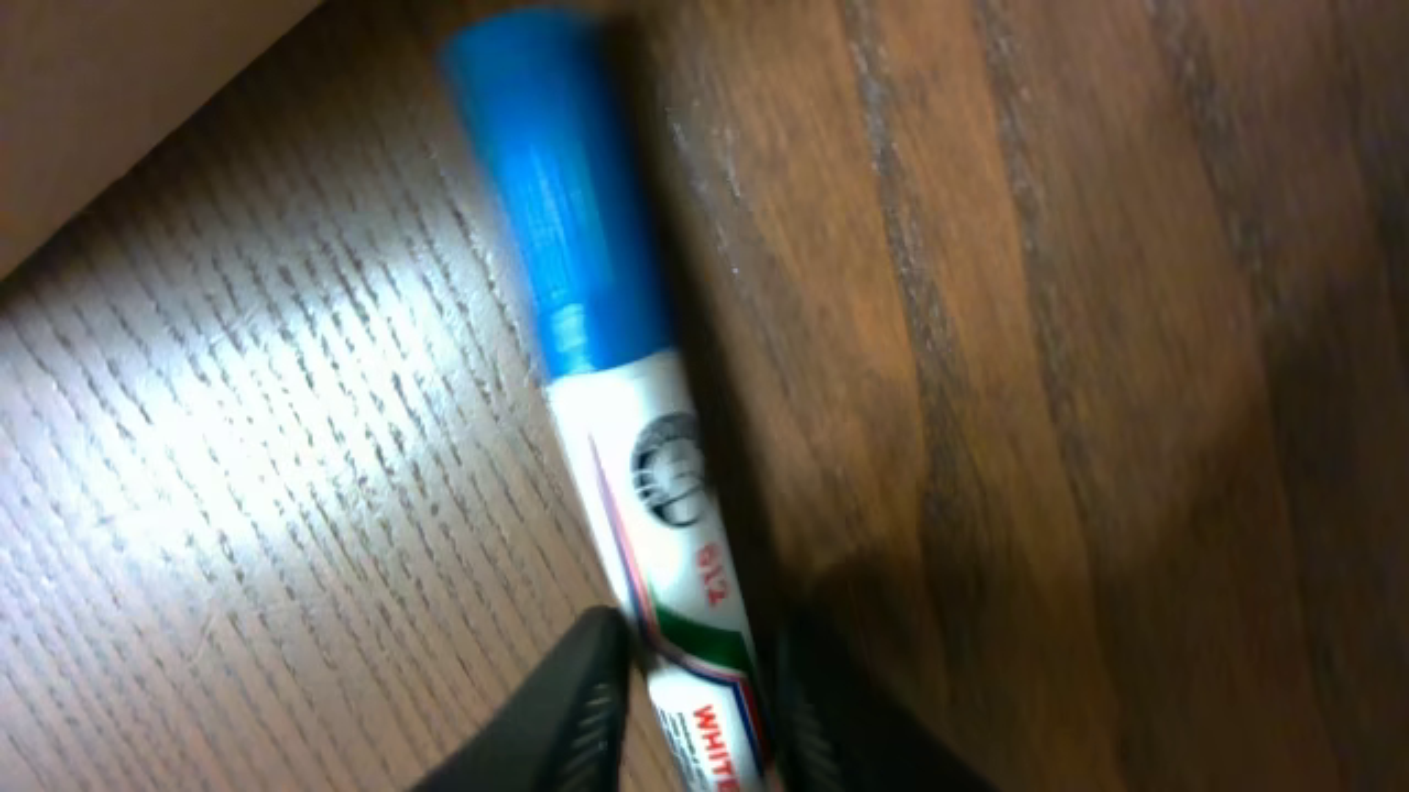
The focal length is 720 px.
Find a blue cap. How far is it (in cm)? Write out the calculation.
Position in the image: (540, 111)
Endpoints: (505, 209), (633, 165)
Size in pixels = √((633 - 505)² + (209 - 165)²) = 135 px
Actual size ≈ 1.5 cm
Depth = focal length · actual size / size in pixels = 720 · 1.5 / 135 = 8.0 cm
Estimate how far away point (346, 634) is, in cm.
10.7
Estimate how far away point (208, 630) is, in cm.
10.9
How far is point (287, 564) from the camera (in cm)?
10.5
